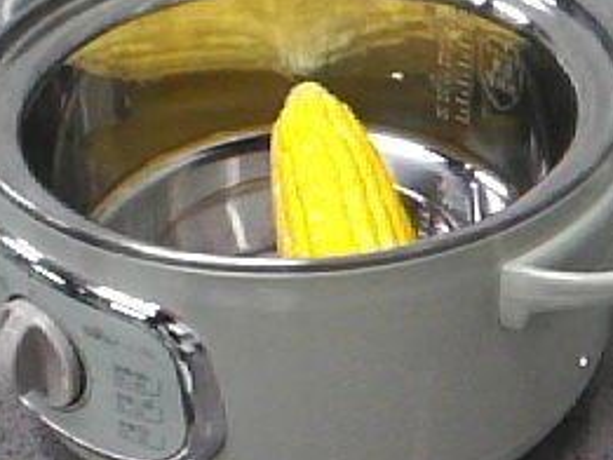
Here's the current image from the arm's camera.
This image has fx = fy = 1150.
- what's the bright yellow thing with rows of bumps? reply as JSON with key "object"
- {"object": "ear of corn"}
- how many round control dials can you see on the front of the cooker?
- There is one dial visible.
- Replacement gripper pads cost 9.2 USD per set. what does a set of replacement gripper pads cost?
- 9.2 USD per set
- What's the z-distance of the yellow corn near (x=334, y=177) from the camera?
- about 440 mm
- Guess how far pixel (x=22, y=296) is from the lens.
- about 374 mm
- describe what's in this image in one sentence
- An ear of yellow corn sits inside an open, shiny-lined pot in a grey slow cooker with a dial on its front.
